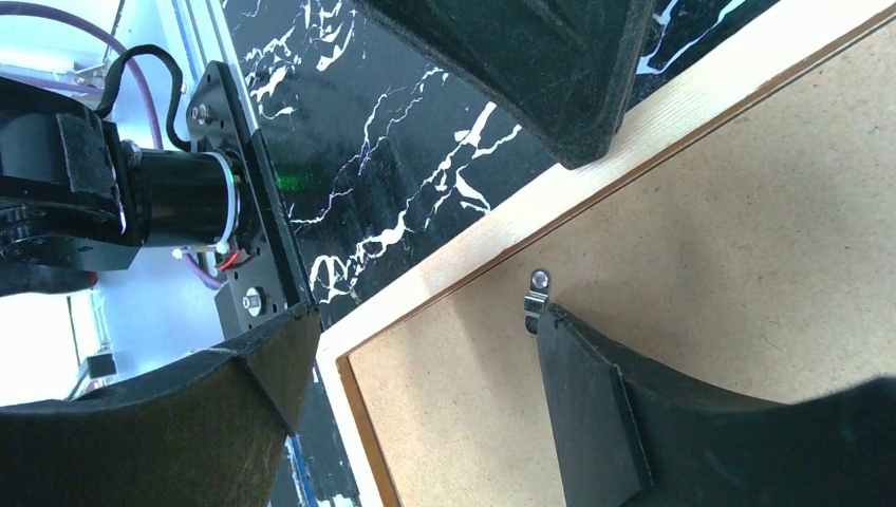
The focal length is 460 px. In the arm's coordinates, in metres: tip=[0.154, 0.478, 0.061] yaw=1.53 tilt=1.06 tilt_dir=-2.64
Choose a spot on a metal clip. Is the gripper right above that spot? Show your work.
Metal clip: pixel (539, 282)
Where the gripper would land: (481, 303)
Gap right in the picture ≈ 0.025 m
Gap up in the picture ≈ 0.009 m
Picture right, in the arm's axes = (cos(yaw), sin(yaw)) = (cos(1.53), sin(1.53)) = (0.041, 0.999)
Picture up, in the arm's axes = (-sin(yaw), cos(yaw)) = (-0.999, 0.041)
Move = gap right * picture right + gap up * picture up = 0.025 * (0.041, 0.999) + 0.009 * (-0.999, 0.041) = (-0.008, 0.025) m
Goal = tip + move = (0.154, 0.478) + (-0.008, 0.025) = (0.146, 0.503) m
Distance to move = sqrt((-0.008)^2 + 0.025^2) = 0.026 m
Lined up (within 0.02 m)? 0.026 >= 0.02, so no
